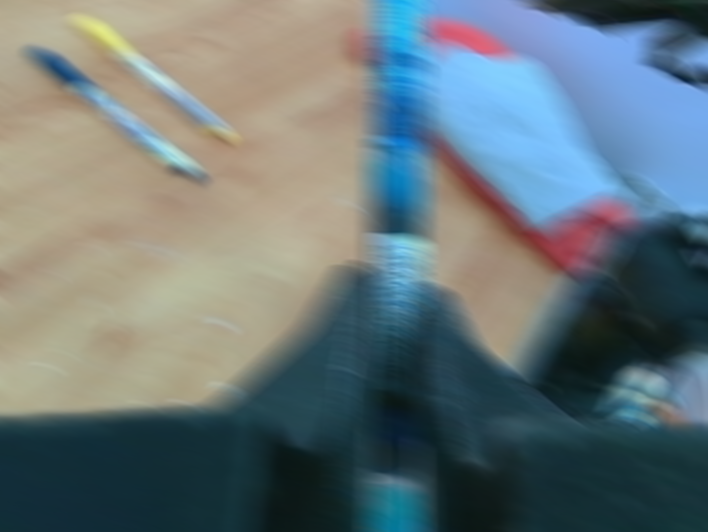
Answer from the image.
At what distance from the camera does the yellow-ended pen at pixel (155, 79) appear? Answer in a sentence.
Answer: Along the camera's viewing axis, the yellow-ended pen at pixel (155, 79) is 20.7 inches out.
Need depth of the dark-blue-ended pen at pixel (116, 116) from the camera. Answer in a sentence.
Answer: The image puts the dark-blue-ended pen at pixel (116, 116) at a depth of 19.4 inches.
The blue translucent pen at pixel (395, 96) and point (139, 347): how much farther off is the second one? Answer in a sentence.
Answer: Taking the blue translucent pen at pixel (395, 96) as the reference, point (139, 347) is farther away by 11.4 inches.
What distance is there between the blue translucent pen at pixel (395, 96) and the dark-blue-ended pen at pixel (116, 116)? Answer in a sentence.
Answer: The direct distance between the blue translucent pen at pixel (395, 96) and the dark-blue-ended pen at pixel (116, 116) works out to 16.3 inches.
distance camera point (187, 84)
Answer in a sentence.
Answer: Looking through the camera, point (187, 84) is about 21.6 inches away.
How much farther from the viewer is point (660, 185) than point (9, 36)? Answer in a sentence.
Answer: The distance from the camera to point (660, 185) exceeds that to point (9, 36) by 10.5 inches.
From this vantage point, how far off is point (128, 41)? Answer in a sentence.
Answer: The distance between the lens and point (128, 41) is 21.6 inches.
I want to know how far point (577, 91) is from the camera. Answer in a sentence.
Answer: The depth of point (577, 91) is 29.9 inches.
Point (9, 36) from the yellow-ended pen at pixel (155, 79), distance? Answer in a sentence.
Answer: The estimated distance from the yellow-ended pen at pixel (155, 79) to point (9, 36) is 4.0 inches.
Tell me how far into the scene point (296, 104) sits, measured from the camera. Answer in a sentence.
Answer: Seen from the camera, point (296, 104) lies at a depth of 23.4 inches.
